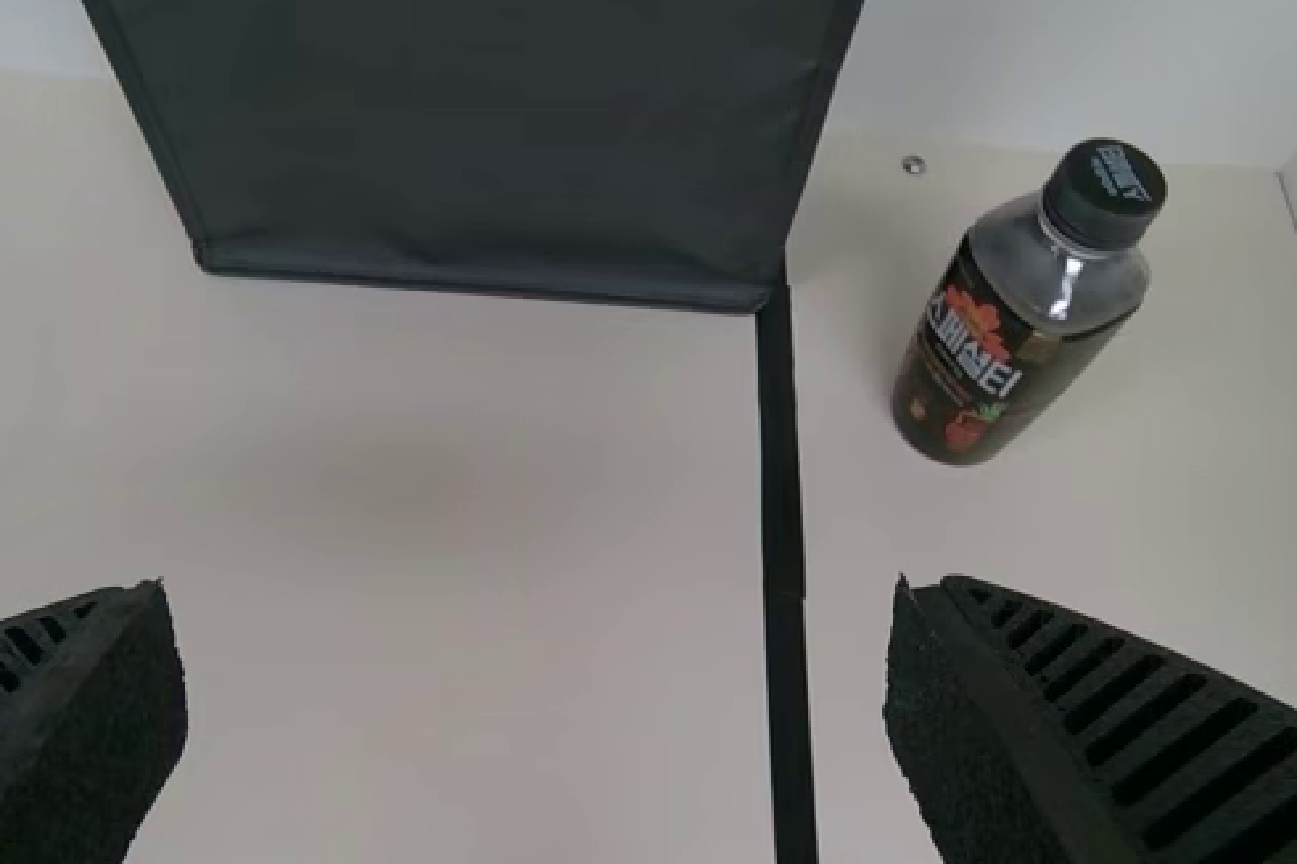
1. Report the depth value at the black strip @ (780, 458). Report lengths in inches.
20 in
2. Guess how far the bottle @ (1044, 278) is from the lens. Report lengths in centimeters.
40 cm
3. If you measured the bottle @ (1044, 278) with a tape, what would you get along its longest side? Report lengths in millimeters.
163 mm
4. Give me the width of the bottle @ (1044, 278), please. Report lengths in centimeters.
7 cm
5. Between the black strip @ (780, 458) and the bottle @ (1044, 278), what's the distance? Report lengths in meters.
0.15 m
